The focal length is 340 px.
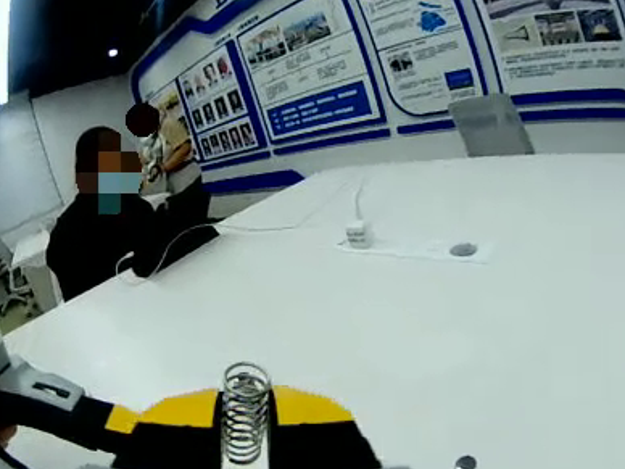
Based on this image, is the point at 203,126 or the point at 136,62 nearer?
the point at 203,126

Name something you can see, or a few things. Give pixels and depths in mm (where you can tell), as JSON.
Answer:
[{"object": "person", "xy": [99, 244], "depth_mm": 791}, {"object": "white table", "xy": [562, 313]}, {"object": "power strip", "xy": [409, 247], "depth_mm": 508}, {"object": "spring", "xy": [245, 410], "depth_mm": 102}]

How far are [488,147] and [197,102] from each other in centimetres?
316.3

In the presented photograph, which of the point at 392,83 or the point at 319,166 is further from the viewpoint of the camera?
the point at 319,166

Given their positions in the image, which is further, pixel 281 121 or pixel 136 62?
pixel 136 62

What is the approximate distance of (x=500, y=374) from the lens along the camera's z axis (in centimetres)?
23.6

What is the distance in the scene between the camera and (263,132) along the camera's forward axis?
3.06 m

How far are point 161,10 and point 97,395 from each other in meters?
4.18

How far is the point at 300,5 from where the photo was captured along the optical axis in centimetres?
216.3

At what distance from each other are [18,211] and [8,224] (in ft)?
0.72

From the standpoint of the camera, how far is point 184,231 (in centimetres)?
75.3

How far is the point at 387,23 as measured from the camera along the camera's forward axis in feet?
6.19

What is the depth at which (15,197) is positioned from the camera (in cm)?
303.9

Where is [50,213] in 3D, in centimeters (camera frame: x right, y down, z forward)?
(-339.9, -27.1, 346.6)

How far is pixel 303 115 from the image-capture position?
2696mm

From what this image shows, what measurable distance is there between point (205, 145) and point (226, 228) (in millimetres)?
3159

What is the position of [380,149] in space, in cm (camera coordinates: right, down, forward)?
(52.3, -62.4, 243.2)

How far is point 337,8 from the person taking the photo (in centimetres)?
202.2
